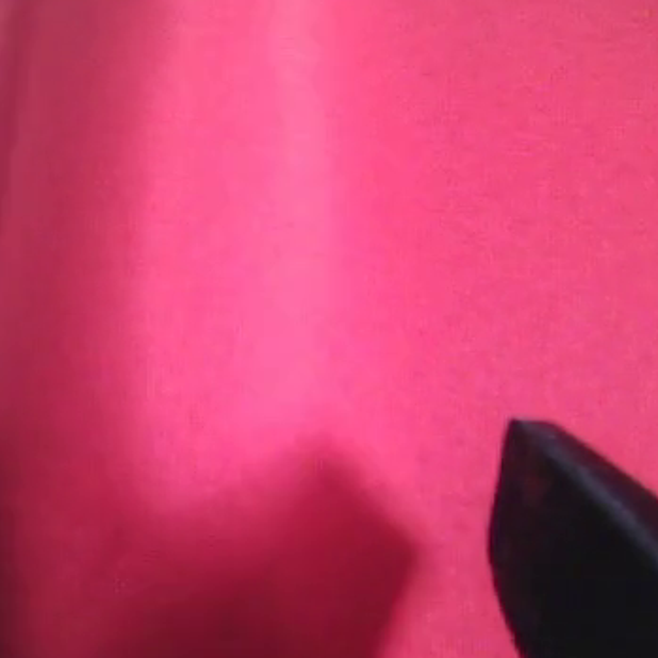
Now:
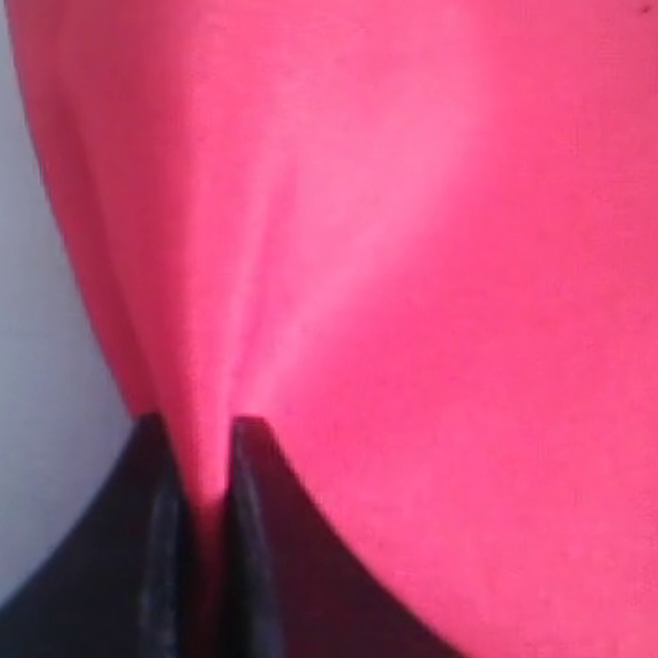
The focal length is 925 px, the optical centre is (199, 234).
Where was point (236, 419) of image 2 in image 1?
moved
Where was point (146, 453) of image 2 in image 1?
on the gripper
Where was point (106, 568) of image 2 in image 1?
on the gripper
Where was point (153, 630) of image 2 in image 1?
on the gripper
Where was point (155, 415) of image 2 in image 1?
on the gripper
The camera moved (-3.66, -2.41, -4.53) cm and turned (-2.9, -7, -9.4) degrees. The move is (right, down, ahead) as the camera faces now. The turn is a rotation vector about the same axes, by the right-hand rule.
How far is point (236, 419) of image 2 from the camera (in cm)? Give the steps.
Same point in image 1: it moved, so can't triangulate
Depth ≈ 11.4 cm
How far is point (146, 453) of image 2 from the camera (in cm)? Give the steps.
Same point in image 1: it moves with the camera, so can't triangulate
Depth ≈ 10.2 cm
